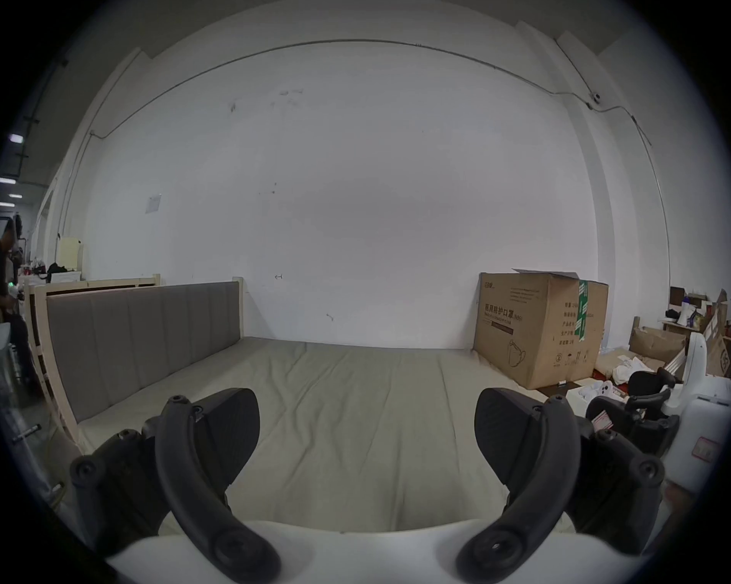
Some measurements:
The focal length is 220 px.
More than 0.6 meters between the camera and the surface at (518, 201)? Yes.
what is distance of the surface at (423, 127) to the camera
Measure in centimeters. 119.5 centimeters.
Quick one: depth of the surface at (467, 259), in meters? 1.263 meters.
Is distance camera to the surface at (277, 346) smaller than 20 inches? No.
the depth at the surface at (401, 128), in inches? 47.1 inches.
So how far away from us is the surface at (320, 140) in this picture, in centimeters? 120.6 centimeters.
